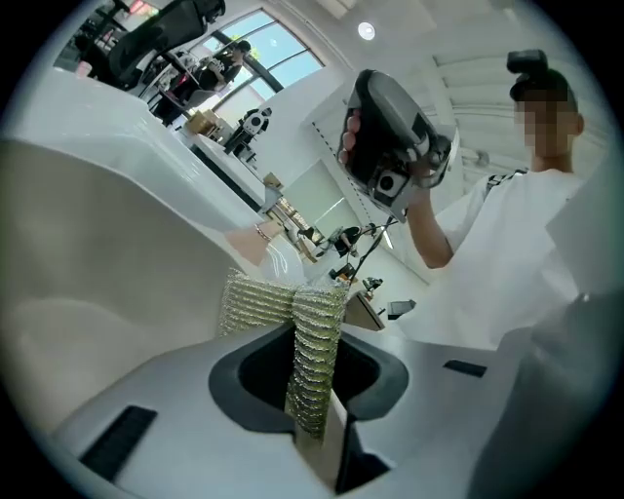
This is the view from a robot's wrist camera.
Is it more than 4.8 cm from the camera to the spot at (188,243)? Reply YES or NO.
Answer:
YES
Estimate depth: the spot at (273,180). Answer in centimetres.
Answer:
331.2 cm
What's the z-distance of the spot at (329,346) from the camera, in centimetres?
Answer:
7.9 cm
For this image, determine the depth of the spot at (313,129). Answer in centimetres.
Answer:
343.2 cm
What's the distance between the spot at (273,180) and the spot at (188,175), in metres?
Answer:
3.588 m
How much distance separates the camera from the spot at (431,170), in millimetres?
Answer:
140 mm
